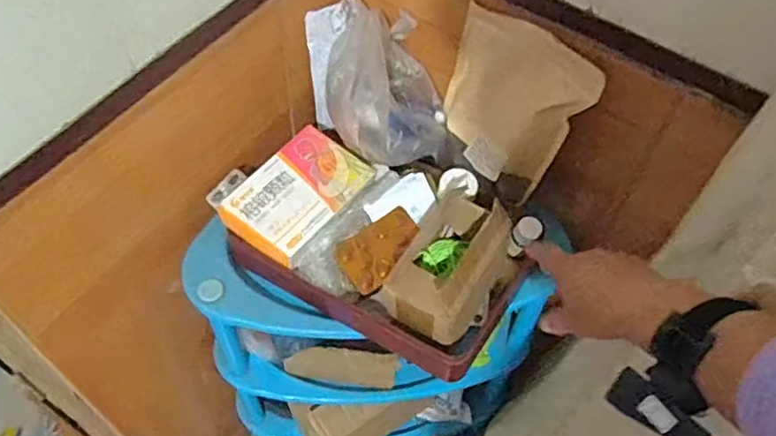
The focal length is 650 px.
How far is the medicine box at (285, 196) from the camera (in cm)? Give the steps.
Edges: (337, 142), (244, 241)
Real span ≈ 15.4 cm
Span in the image = √((337 - 244)² + (241 - 142)²) = 136 px
Distance from the camera = focal length · real span / span in the image = 650 · 15.4 / 136 = 73.6 cm
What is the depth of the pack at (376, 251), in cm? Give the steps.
Edges: (344, 276), (418, 228)
Real span ≈ 10.1 cm
Span in the image = √((418 - 344)² + (276 - 228)²) = 88 px
Distance from the camera = focal length · real span / span in the image = 650 · 10.1 / 88 = 74.6 cm
